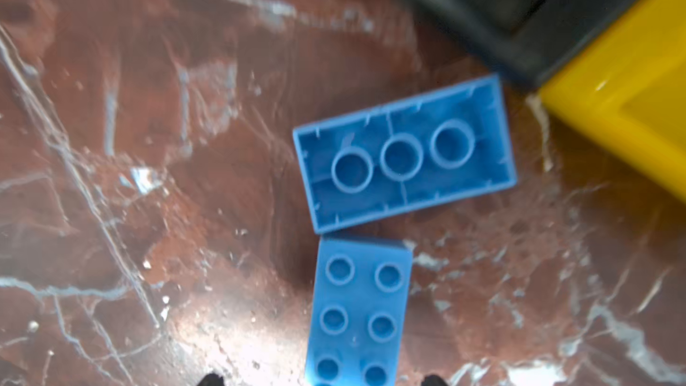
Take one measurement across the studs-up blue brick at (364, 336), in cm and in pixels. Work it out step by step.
True span: about 3.1 cm
Endpoints: (310, 330), (400, 341)
Span in pixels = sqrt((400 - 310)^2 + (341 - 330)^2) = 91 px
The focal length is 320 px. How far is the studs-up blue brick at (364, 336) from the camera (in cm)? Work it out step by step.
Depth = focal length * true span / span in pixels = 320 * 3.1 / 91 = 10.9 cm
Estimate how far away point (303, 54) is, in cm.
12.1
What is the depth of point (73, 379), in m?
0.139
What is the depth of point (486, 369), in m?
0.128
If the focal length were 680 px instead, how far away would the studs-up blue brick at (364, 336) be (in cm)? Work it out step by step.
Depth = focal length * true span / span in pixels = 680 * 3.1 / 91 = 23.2 cm
